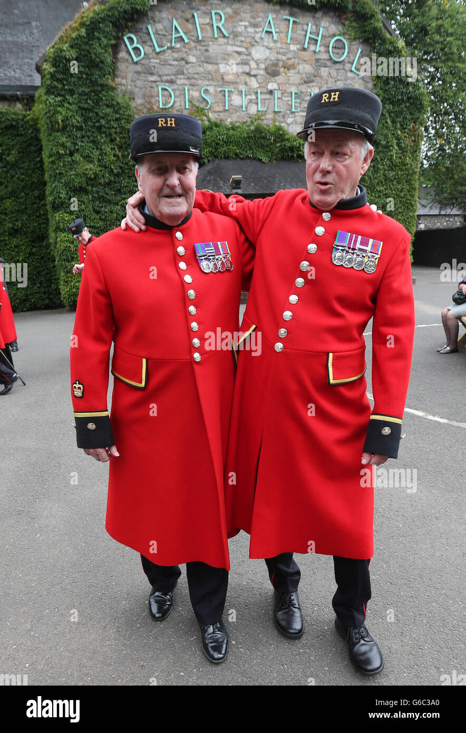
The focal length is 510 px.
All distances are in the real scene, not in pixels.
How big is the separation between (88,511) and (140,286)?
2.07m

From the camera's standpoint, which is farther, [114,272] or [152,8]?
[152,8]

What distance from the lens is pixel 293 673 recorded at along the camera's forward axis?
84.3 inches

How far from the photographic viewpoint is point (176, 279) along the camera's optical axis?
2074 mm

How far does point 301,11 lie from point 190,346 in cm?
1406

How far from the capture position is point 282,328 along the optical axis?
2.03 meters

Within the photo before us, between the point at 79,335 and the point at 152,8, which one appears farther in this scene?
the point at 152,8

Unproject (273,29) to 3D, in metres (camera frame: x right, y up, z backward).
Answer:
(1.02, 8.39, -12.76)

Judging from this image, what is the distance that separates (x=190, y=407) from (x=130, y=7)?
12.8m

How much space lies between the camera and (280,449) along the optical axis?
2098 millimetres

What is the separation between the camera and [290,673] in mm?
2139

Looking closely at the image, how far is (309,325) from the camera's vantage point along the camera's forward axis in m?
2.00

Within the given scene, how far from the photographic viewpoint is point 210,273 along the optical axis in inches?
83.2

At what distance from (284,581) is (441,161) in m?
22.3

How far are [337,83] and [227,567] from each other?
46.7 ft

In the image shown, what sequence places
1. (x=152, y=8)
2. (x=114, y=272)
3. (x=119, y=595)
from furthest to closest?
(x=152, y=8) > (x=119, y=595) > (x=114, y=272)

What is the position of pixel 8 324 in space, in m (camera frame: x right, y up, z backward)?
(-2.96, 0.55, -6.75)

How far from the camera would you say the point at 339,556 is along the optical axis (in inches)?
84.3

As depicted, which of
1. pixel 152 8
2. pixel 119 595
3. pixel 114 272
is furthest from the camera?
pixel 152 8

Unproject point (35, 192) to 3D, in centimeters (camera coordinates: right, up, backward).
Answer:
(-496, 438, -1289)

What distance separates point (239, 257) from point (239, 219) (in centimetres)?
21

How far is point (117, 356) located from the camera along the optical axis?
7.18ft

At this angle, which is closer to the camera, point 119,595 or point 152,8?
point 119,595
